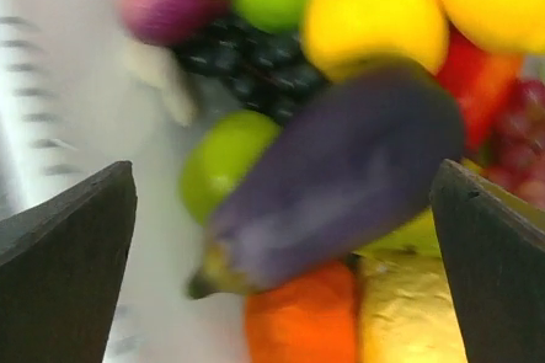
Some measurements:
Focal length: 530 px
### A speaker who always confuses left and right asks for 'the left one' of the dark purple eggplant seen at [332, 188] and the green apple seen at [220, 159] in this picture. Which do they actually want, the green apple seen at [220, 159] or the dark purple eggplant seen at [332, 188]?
the dark purple eggplant

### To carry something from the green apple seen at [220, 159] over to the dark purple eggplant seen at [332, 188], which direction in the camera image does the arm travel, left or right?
right

